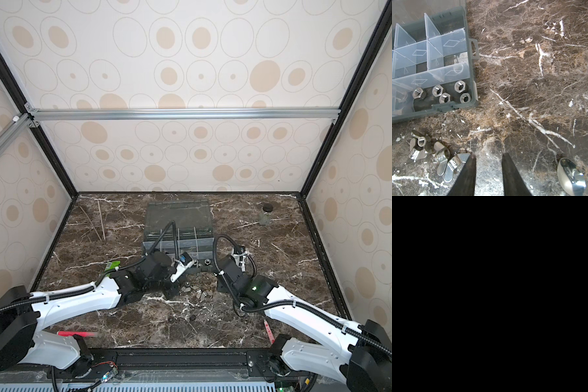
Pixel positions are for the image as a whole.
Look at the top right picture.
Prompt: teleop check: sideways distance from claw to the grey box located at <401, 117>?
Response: About 0.15 m left.

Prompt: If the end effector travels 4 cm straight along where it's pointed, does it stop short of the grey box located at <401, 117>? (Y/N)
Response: Y

